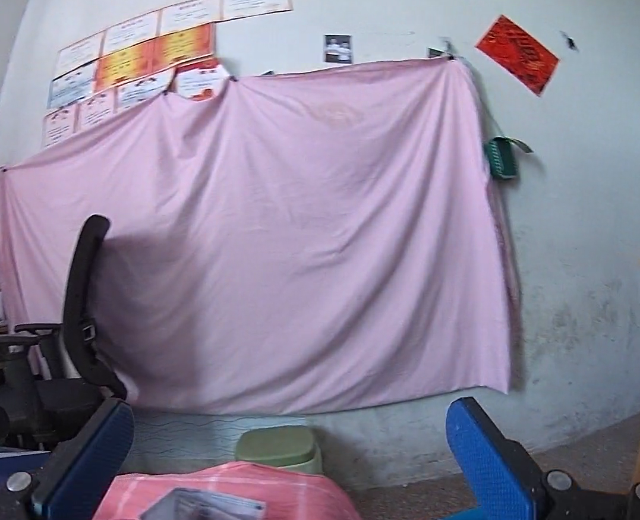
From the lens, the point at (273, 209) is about 1.108 m away.
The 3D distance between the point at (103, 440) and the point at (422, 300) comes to 1.042 m.
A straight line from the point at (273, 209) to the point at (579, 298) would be 1.141 m long.
